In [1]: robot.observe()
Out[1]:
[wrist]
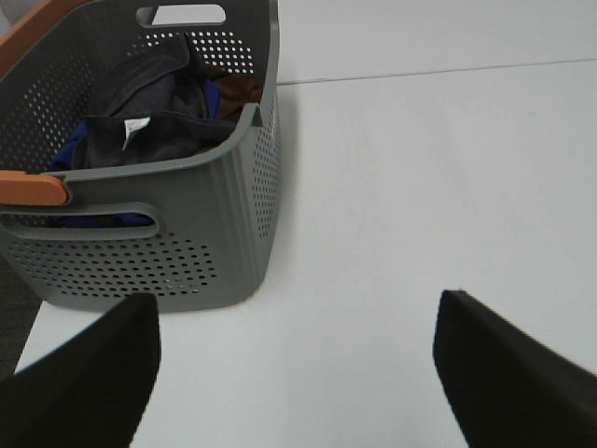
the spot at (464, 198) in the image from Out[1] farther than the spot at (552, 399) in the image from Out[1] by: 18.1 inches.
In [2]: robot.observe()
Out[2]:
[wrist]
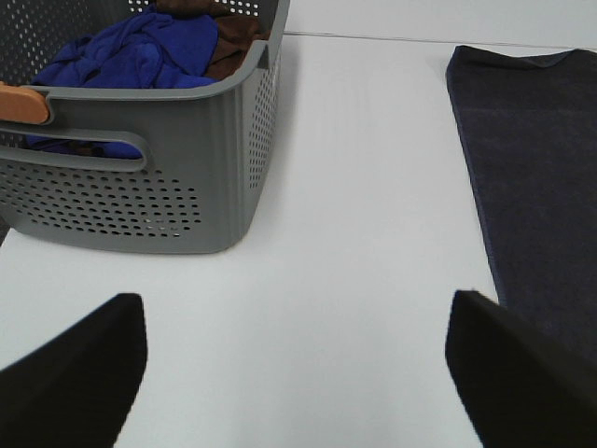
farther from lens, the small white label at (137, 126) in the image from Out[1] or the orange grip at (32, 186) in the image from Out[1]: The small white label.
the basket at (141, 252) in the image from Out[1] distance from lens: 14.7 inches.
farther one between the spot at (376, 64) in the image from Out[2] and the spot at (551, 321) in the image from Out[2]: The spot at (376, 64) in the image from Out[2].
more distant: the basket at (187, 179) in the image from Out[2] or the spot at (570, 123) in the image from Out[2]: The spot at (570, 123) in the image from Out[2].
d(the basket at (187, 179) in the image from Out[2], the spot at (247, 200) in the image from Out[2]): 3.2 inches.
